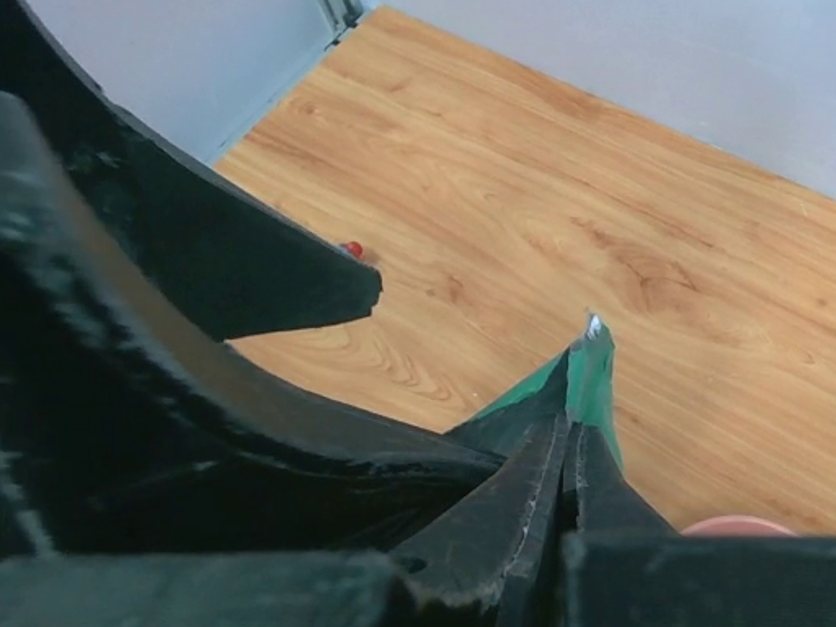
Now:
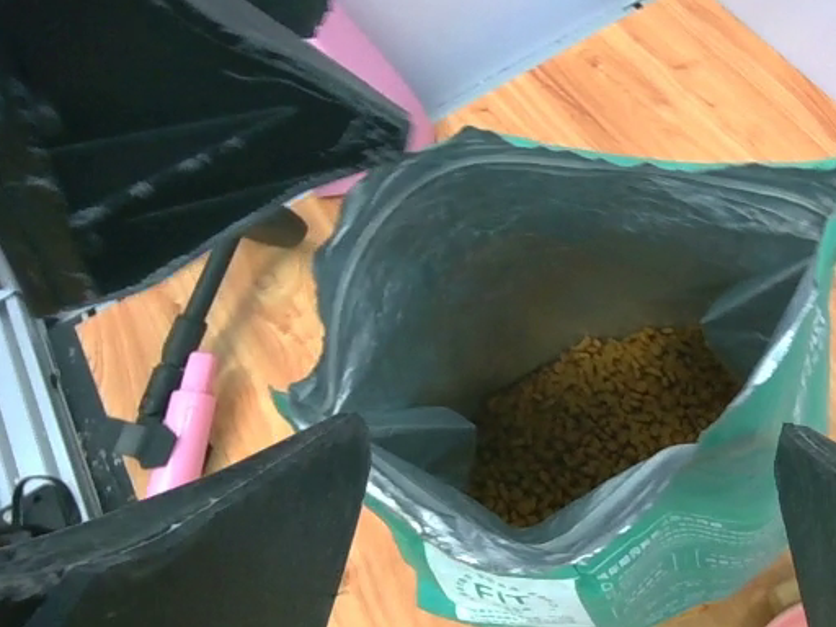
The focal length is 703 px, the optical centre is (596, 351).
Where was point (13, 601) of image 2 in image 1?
on the gripper
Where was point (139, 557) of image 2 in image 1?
on the gripper
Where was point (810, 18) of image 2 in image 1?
[499, 7]
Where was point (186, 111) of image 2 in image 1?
moved
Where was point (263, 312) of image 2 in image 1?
hidden
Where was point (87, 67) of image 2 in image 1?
moved
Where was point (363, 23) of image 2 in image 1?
hidden
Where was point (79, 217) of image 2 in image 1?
moved
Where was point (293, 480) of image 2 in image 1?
on the gripper
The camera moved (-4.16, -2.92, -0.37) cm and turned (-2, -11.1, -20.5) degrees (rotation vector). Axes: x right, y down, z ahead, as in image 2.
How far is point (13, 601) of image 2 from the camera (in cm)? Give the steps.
Match in image 1: it moves with the camera, so can't triangulate
Depth by eye ≈ 6.0 cm
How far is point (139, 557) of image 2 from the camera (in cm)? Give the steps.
Match in image 1: it moves with the camera, so can't triangulate
Depth by eye ≈ 7.7 cm
